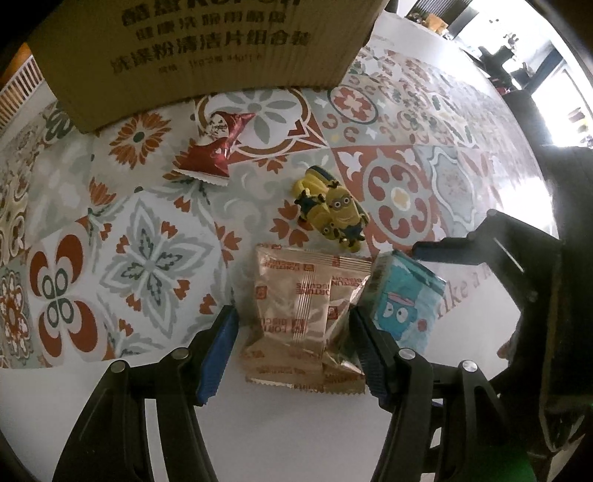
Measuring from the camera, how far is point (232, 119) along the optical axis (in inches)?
4.86

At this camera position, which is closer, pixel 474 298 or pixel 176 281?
pixel 176 281

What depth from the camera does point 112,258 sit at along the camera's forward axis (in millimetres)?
111

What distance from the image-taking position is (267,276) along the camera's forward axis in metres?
0.115

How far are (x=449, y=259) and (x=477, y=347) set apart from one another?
13.8cm

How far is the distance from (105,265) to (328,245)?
148mm

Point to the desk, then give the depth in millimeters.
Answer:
[296, 438], 118 millimeters

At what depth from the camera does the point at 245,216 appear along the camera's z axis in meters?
0.135

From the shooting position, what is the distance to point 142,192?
0.122m

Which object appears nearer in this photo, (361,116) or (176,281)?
(176,281)

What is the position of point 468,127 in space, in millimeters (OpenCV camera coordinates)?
(266, -189, 230)

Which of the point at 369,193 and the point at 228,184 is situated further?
the point at 369,193

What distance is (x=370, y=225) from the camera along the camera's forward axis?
154 mm

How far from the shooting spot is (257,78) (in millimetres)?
136

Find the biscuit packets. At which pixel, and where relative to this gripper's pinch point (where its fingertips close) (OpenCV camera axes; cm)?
[300,315], offset (0.3, -0.4, -2.5)

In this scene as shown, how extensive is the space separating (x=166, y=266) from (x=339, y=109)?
0.599 ft

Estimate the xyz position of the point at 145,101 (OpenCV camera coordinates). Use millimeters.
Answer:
(-110, -112, 115)

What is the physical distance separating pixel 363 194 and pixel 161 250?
0.141m

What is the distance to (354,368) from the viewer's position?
0.104m
